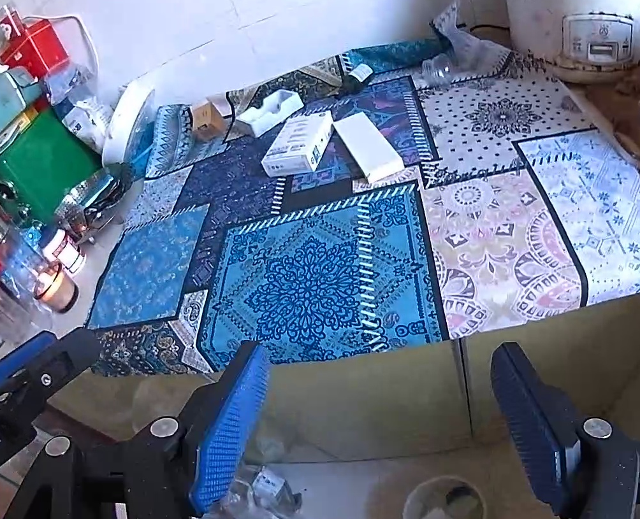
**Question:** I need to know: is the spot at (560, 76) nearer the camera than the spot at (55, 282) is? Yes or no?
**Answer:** yes

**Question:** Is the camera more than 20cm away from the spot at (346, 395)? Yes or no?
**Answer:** yes

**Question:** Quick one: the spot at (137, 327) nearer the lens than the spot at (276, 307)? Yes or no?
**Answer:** no

